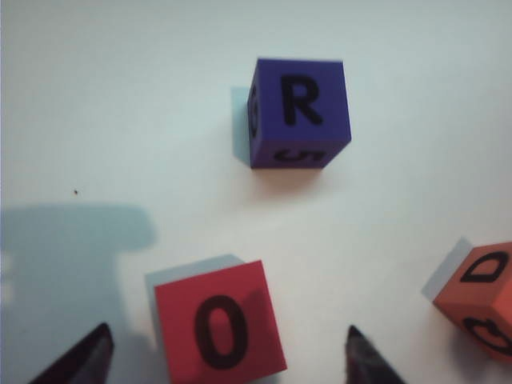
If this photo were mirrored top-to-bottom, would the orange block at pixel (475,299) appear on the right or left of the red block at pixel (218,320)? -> Right
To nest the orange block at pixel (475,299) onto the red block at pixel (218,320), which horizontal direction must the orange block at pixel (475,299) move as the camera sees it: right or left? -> Left
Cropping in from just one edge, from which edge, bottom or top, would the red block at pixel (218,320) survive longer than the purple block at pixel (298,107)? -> Top
